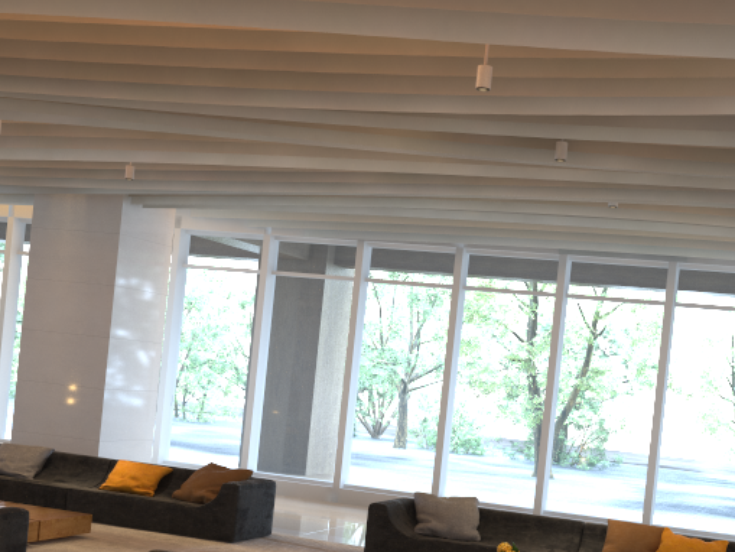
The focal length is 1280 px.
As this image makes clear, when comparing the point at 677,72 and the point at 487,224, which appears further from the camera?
the point at 487,224

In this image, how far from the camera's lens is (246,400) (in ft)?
58.3

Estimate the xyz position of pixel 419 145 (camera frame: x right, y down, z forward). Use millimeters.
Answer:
(402, -990, 9904)

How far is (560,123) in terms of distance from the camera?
8756mm

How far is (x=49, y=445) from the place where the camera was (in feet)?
51.5

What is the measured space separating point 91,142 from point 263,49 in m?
4.34

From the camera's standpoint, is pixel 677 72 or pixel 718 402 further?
pixel 718 402

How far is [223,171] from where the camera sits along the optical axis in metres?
13.4

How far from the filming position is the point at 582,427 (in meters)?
16.0

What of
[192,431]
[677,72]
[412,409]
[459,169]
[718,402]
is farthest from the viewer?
[192,431]

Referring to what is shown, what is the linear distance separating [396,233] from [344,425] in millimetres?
2642

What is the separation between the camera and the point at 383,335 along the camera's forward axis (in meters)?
17.2

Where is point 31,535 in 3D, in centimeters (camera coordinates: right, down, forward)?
(-285, 220, 1087)

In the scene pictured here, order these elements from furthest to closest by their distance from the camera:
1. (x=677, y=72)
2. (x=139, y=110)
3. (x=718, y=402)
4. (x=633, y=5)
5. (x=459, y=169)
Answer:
(x=718, y=402) → (x=459, y=169) → (x=139, y=110) → (x=677, y=72) → (x=633, y=5)

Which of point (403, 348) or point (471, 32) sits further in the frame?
point (403, 348)

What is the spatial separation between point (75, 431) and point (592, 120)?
9.04 m

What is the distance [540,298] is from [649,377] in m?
1.73

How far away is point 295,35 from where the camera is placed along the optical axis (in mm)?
8297

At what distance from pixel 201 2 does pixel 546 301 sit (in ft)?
33.4

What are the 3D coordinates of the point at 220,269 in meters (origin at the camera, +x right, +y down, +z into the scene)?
(-2.04, -0.08, 18.03)

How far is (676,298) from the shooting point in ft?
51.8

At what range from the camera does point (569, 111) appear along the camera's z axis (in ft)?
26.4

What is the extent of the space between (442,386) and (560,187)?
5.60 metres
